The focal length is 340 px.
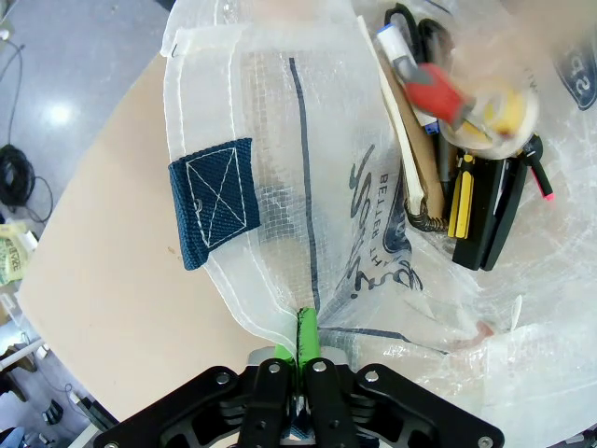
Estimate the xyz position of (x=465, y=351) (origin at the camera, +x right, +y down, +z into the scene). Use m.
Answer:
(0.189, 0.138, 0.330)

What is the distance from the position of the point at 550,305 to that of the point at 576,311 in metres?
0.050

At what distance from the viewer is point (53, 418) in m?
1.601

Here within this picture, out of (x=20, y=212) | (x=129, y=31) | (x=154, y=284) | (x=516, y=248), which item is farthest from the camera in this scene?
(x=20, y=212)

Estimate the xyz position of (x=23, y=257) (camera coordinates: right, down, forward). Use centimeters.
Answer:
(-128.5, 13.4, 121.3)

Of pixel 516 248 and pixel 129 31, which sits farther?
pixel 129 31

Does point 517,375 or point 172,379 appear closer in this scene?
point 517,375

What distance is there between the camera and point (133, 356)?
39.7cm

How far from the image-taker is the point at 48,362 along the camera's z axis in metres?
1.557

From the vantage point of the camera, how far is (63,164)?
4.355 feet

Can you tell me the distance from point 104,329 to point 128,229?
156 millimetres

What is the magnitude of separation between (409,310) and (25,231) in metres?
1.758

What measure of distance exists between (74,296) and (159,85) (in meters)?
0.307

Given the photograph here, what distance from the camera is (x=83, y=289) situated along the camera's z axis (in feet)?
1.283

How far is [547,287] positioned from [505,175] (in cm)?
17.6

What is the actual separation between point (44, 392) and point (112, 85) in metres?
1.994

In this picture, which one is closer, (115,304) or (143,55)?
(115,304)

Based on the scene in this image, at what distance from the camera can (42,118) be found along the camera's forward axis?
1.311 m

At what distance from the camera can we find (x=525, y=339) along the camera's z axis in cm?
32.6

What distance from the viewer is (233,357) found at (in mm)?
376

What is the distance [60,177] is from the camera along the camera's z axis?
1.342 metres

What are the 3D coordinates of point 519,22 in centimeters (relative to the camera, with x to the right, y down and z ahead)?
(24.8, -23.0, 26.9)

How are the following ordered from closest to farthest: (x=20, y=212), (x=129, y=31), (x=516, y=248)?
1. (x=516, y=248)
2. (x=129, y=31)
3. (x=20, y=212)
